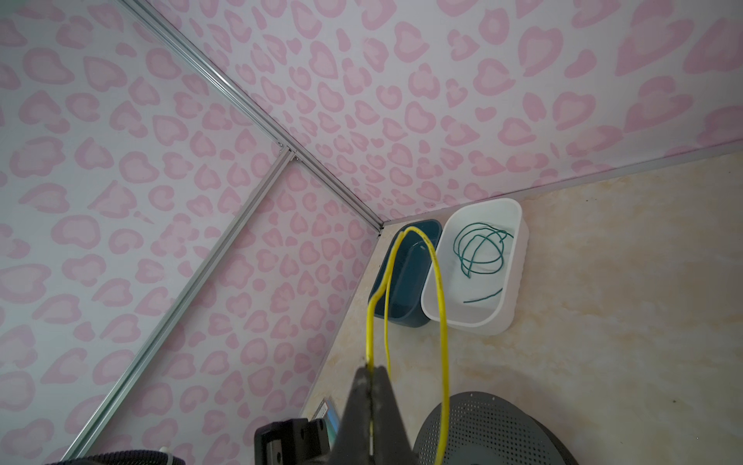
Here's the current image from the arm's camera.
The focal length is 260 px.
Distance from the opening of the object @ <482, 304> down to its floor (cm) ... 6.2
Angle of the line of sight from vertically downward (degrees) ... 63
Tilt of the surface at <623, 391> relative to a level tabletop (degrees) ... 0
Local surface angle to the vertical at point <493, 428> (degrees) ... 89
